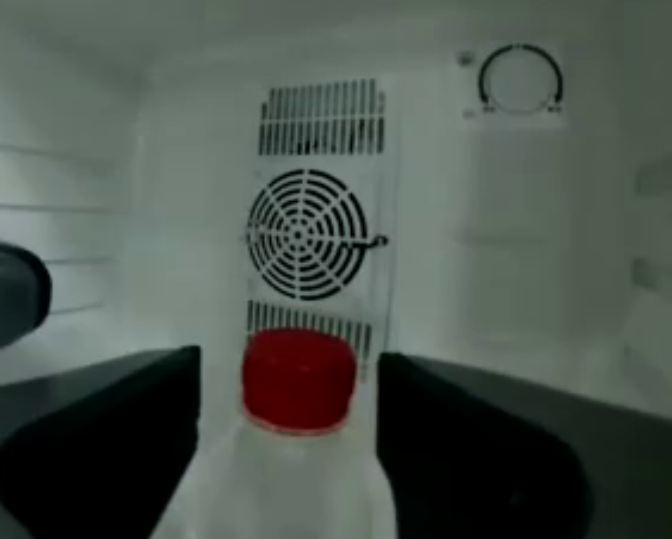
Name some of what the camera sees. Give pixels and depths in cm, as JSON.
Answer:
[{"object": "round fan grille", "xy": [315, 232], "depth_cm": 20.6}]

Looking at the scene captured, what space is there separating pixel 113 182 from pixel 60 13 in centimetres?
13.9

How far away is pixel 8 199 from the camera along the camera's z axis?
7.10 inches

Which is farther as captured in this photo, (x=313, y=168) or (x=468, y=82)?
(x=313, y=168)

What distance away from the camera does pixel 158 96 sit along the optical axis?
0.25 meters

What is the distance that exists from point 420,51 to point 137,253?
265mm

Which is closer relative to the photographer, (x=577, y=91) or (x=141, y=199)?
(x=577, y=91)

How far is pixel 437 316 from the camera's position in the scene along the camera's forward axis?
19.4 centimetres

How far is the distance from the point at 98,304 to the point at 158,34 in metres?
0.23

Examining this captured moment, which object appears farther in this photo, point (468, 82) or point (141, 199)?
point (141, 199)

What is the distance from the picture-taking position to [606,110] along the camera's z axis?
146mm

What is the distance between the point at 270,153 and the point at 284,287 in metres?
0.09

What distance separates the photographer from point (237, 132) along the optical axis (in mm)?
229

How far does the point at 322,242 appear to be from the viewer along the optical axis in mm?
208

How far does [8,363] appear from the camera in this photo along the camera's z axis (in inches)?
8.00

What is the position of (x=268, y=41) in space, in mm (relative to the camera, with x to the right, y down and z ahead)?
(-43, -151, 205)

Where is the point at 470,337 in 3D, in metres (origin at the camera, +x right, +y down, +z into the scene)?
(0.070, 0.036, 0.189)

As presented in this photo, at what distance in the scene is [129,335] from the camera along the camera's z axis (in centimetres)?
29.0
